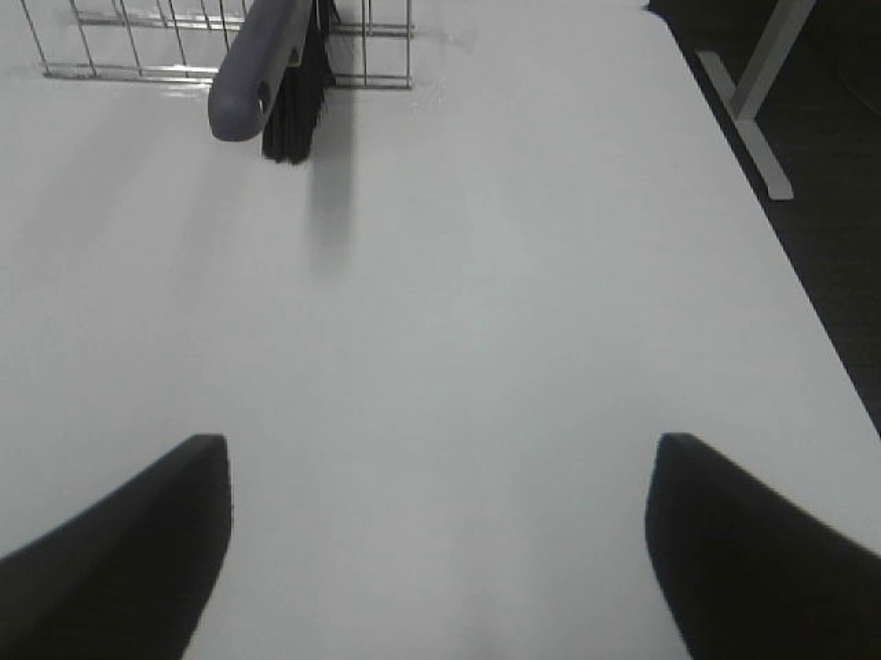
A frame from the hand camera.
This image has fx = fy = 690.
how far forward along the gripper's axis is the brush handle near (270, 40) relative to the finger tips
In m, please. 0.332m
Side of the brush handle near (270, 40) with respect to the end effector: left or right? left
